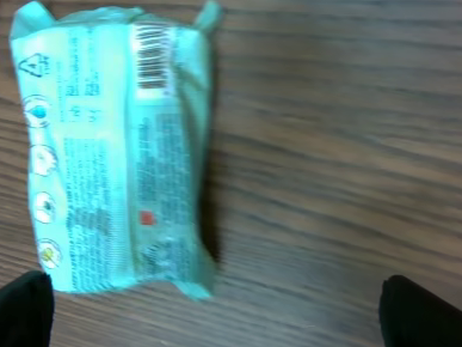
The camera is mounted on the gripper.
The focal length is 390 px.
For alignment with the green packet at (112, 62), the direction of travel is left.
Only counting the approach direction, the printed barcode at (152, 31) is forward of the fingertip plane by 0.071 metres.
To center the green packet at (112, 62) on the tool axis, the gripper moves 0.041 metres left and 0.042 metres up.
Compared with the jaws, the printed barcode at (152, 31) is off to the left.
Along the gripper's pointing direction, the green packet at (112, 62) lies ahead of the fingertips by 0.068 metres.
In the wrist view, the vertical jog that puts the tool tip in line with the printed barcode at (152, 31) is 0.053 metres up.
